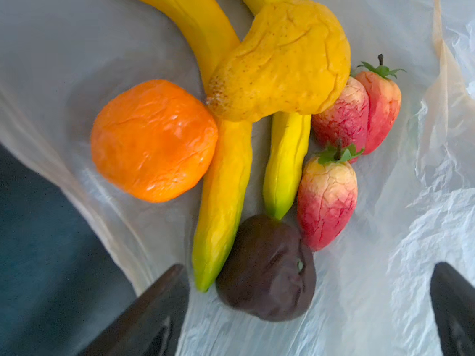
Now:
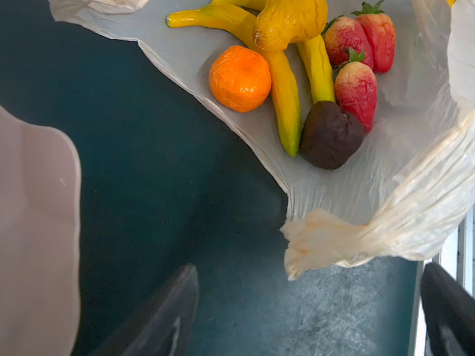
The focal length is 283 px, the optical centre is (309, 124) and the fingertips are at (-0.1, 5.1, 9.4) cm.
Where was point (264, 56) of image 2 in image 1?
[215, 120]
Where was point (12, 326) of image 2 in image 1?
out of view
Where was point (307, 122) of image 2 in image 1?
[242, 237]
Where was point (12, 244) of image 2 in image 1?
out of view
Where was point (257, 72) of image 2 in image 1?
[193, 154]
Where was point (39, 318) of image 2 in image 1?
out of view
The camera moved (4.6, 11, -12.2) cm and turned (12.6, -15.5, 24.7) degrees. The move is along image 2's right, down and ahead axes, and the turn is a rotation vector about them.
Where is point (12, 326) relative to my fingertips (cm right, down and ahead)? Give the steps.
In image 1: out of view, so can't triangulate
Depth: about 15.2 cm
Right of the camera: about -16.0 cm
Down from the camera: about 10.2 cm
From the fingertips = (right, down, depth) - fingertips = (-16.0, 10.2, 15.2) - (-0.1, 5.1, 9.4) = (-15.9, 5.1, 5.8) cm
Is that point where the fingertips would close? no
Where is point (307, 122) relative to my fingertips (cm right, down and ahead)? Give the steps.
In image 1: (242, 237)
Lens distortion: small
Corrected for the turn = (242, 237) rotated by (-12.6, 15.5, -24.7) degrees = (388, 319)
Disparity in y = 319 - 122 = 197 px
Pixels from centre = 319 - 124 = 195 px
Depth = (focal length * move down - pixels from centre * move ahead) / disparity = (283 * 11 - 195 * (-12.2)) / 197 = (3113 - (-2379)) / 197 = 5492 / 197 = 27.9 cm
Right of the camera = (x - centre x) * depth / focal length = (307 - 309) * 27.9 / 283 = -0.2 cm
Down from the camera = (y - centre y) * depth / focal length = (122 - 124) * 27.9 / 283 = -0.2 cm
From the fingertips = (right, down, depth) - fingertips = (-0.2, -0.2, 27.9) - (-0.1, 5.1, 9.4) = (-0.1, -5.3, 18.5) cm
Is that point where the fingertips would close? no
